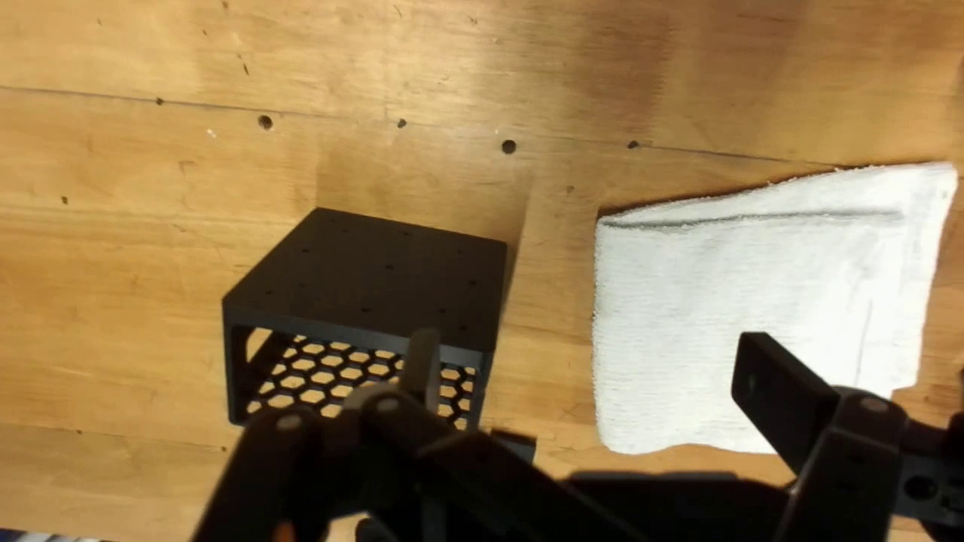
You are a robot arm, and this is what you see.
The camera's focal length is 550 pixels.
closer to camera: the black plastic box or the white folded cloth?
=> the black plastic box
